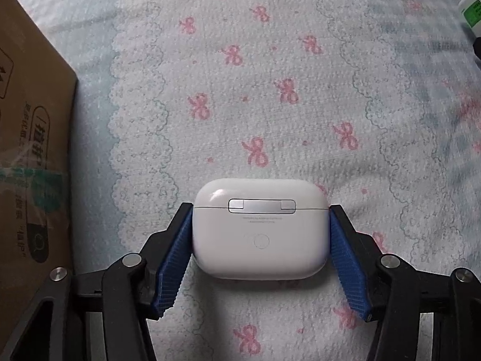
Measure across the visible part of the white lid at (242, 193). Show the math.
Physical size ≈ 5.2 cm
Opposite edges: (198, 192), (324, 195)
Size in pixels = sqrt((324 - 198)^2 + (195 - 192)^2) = 126 px
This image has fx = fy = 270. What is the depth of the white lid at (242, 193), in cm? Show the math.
Depth = focal length * physical size / size in pixels = 270 * 5.2 / 126 = 11.1 cm
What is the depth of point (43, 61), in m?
0.11
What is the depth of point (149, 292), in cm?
6.2
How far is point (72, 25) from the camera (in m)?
0.16
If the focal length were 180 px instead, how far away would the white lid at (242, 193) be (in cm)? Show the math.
Depth = focal length * physical size / size in pixels = 180 * 5.2 / 126 = 7.4 cm
